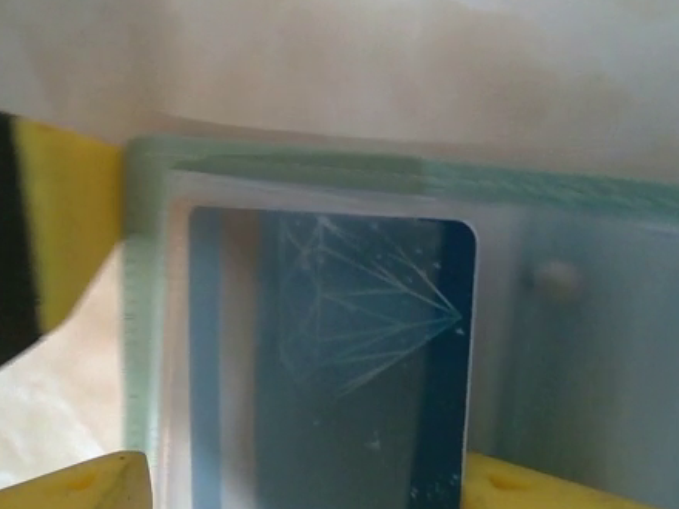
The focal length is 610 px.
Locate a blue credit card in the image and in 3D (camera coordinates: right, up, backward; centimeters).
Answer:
[327, 384], at (-0.2, -2.2, -10.3)

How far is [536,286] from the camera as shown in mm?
97

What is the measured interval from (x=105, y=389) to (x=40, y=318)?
0.047 metres

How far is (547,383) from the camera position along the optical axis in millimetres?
99

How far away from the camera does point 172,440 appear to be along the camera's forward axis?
0.127m

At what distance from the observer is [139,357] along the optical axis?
0.427 ft

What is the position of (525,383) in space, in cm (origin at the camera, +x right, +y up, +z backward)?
(3.0, -2.1, -10.0)

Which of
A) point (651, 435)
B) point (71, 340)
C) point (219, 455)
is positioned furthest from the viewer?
point (71, 340)

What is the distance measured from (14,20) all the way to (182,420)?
0.096m

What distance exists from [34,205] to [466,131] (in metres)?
0.068

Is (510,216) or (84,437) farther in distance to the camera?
(84,437)

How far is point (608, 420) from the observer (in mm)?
96

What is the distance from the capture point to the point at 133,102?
12.1 centimetres

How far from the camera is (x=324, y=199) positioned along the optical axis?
0.347ft

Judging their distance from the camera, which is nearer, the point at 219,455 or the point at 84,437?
the point at 219,455

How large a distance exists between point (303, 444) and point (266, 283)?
29 mm

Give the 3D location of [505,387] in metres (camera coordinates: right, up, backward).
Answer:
(0.027, -0.022, -0.102)

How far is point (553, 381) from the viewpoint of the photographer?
0.324 feet
